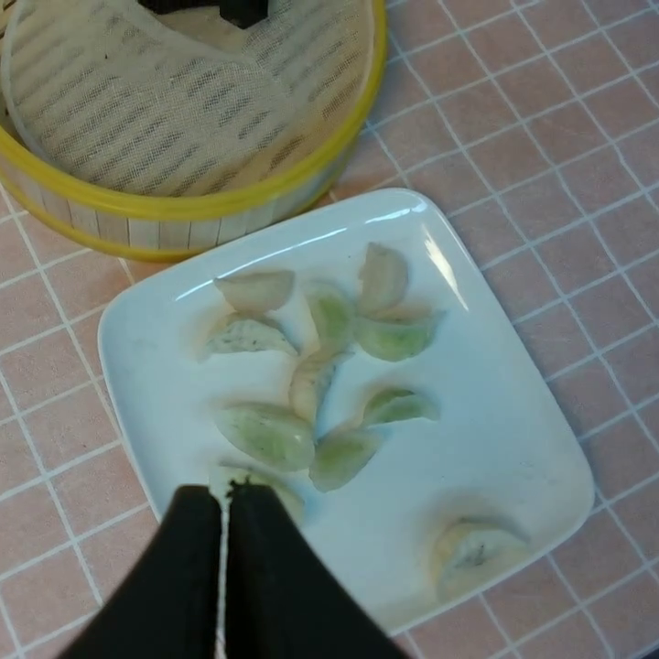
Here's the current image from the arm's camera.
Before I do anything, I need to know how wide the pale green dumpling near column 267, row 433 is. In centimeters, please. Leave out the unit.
3.3

